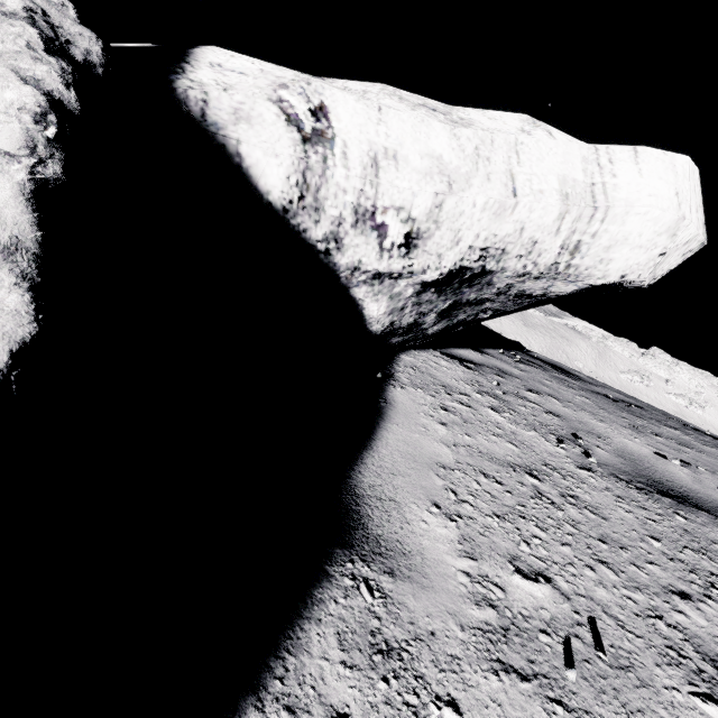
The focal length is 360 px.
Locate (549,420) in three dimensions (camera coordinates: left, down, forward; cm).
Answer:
(-170, 55, 320)

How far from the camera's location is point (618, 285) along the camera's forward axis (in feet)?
10.0

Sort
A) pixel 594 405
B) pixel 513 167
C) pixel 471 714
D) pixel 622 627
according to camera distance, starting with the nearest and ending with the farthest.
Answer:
pixel 471 714 → pixel 622 627 → pixel 513 167 → pixel 594 405

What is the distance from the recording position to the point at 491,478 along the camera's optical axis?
206 cm

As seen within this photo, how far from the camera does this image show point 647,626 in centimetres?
139

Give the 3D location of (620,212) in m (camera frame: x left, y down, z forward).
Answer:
(-1.88, -1.05, 2.58)

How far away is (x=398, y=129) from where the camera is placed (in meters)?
2.41

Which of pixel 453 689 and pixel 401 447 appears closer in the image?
pixel 453 689

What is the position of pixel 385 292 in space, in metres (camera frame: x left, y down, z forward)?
(-0.21, -0.53, 2.84)

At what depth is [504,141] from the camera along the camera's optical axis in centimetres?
259

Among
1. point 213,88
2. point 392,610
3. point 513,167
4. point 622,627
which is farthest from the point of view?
point 513,167

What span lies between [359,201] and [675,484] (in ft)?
10.1

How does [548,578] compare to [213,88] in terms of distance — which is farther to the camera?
[213,88]

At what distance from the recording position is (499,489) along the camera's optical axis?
77.9 inches

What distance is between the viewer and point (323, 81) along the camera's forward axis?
2.67 m

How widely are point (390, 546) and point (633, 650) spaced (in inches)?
35.8

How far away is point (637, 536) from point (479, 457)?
875 millimetres

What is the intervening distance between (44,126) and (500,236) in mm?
2546

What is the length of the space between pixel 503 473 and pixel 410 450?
58 cm

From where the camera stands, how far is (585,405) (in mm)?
4016

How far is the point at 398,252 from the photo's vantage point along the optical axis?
8.46 feet

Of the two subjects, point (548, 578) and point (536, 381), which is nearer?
point (548, 578)

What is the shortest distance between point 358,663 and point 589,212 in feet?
9.87
